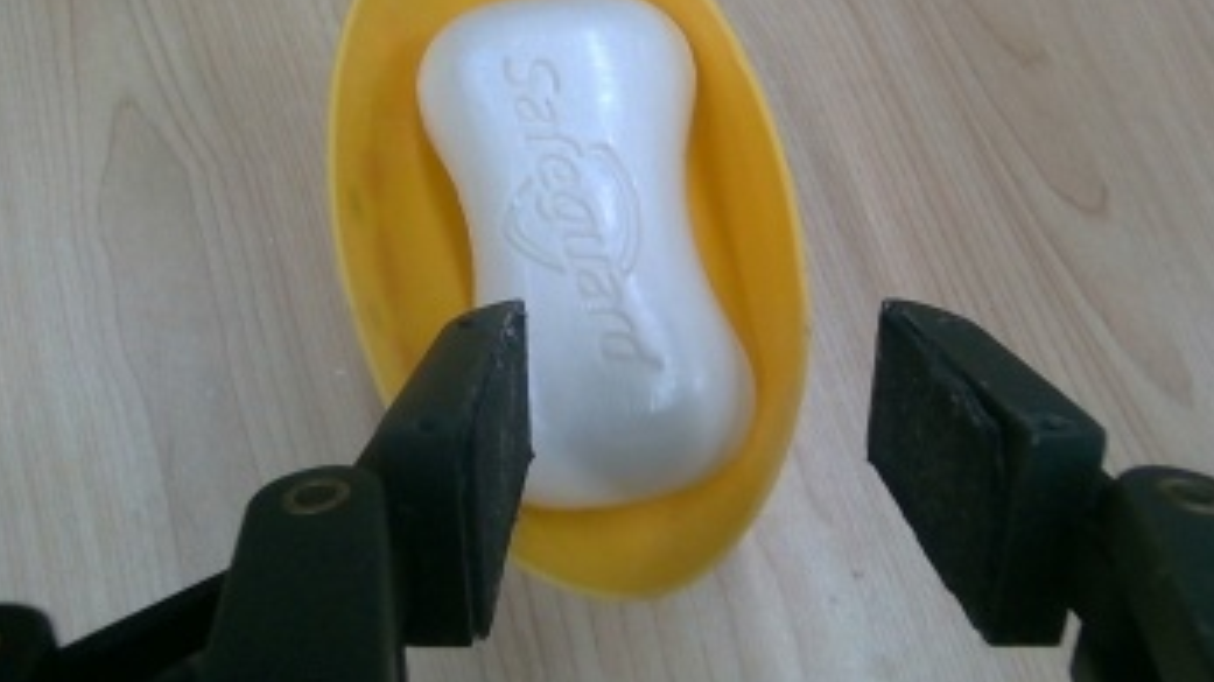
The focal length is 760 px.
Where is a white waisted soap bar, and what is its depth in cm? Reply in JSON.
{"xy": [558, 68], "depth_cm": 13.8}
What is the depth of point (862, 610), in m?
0.169
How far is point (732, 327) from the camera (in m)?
0.141
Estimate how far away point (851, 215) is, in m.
0.187
